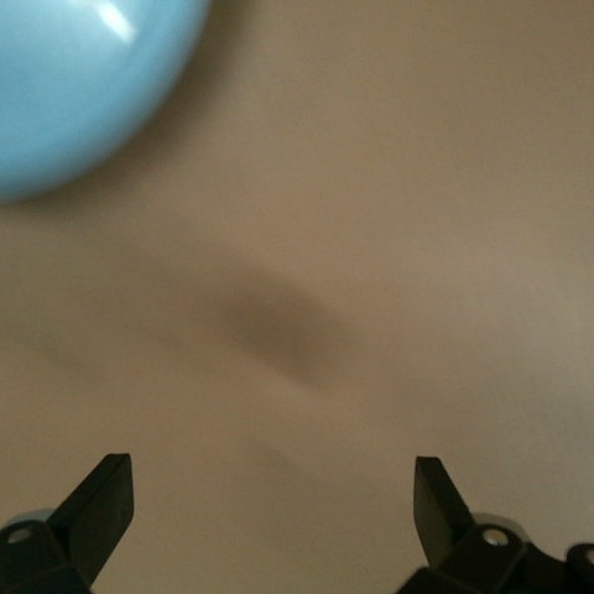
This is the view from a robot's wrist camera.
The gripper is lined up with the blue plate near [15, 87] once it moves 10 centimetres left and 14 centimetres up.
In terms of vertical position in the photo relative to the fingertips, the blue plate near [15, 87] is further up.
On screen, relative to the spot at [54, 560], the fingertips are higher.
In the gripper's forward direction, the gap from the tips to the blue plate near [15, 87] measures 3 centimetres.
